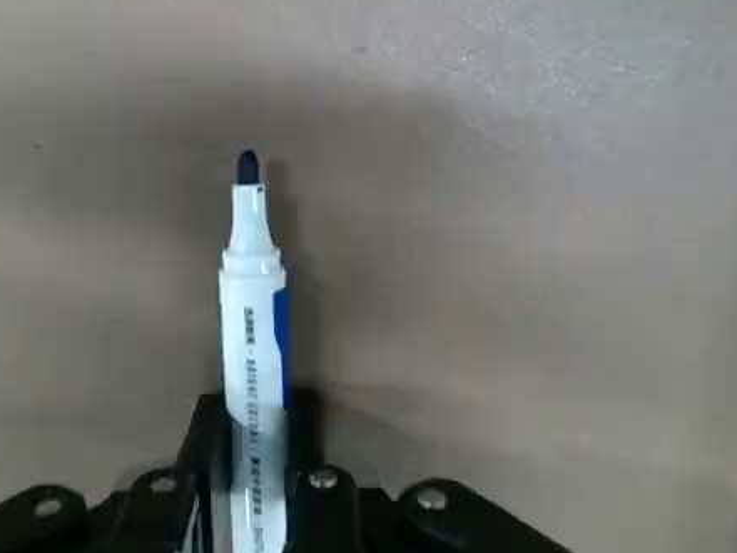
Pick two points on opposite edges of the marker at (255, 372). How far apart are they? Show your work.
Actual size: about 1.3 cm
Endpoints: (225, 374), (288, 371)
Size in pixels = sqrt((288 - 225)^2 + (374 - 371)^2) = 63 px
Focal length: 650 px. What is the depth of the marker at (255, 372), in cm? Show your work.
Depth = focal length * actual size / size in pixels = 650 * 1.3 / 63 = 13.4 cm
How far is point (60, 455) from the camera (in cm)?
16.3
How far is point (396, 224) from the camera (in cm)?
14.6
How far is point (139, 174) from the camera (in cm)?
15.0
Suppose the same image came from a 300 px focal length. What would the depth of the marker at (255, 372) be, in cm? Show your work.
Depth = focal length * actual size / size in pixels = 300 * 1.3 / 63 = 6.2 cm
